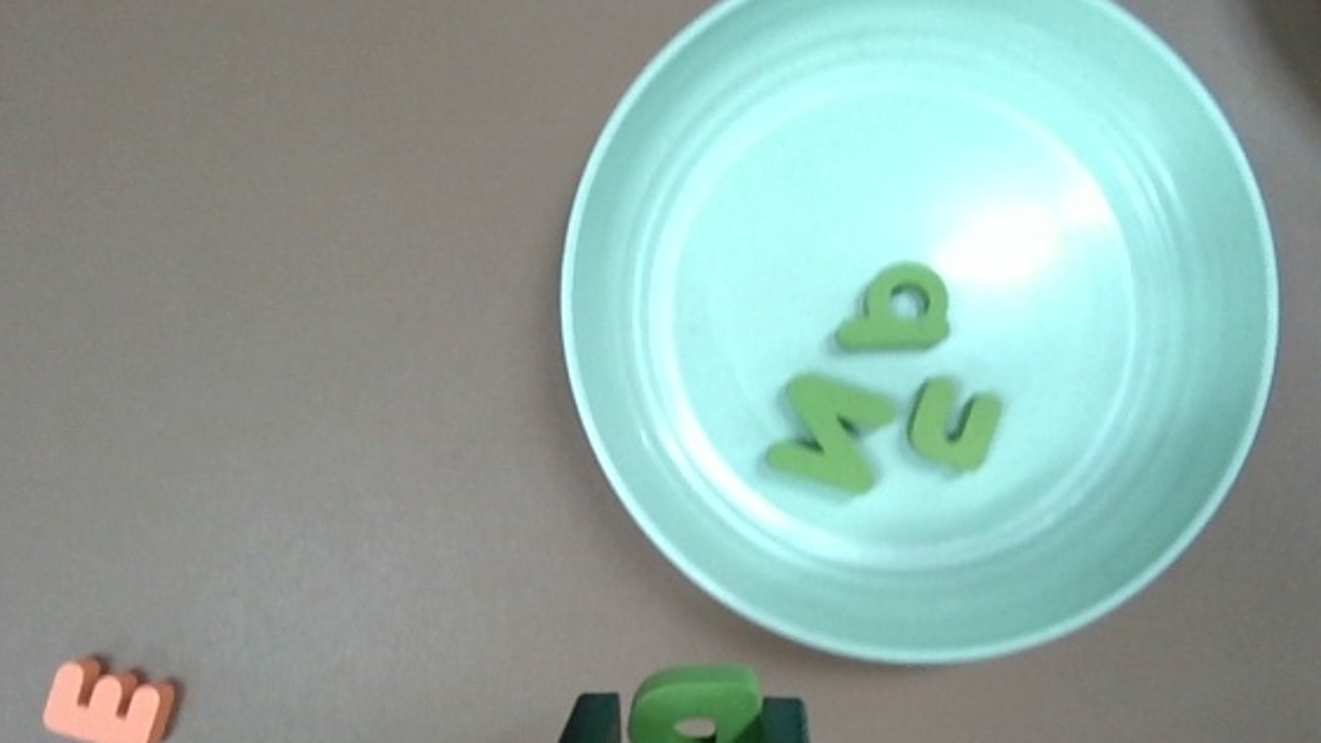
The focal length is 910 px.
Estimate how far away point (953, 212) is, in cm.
27.4
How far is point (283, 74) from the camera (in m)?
0.278
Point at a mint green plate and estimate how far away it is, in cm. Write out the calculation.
Location: (943, 109)
Endpoints: (601, 462), (1238, 144)
Apparent size = sqrt((1238 - 601)^2 + (462 - 144)^2) = 712 px
Actual size ≈ 19.8 cm
Distance = focal length * actual size / apparent size = 910 * 19.8 / 712 = 25.3 cm
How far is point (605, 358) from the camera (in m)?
0.256
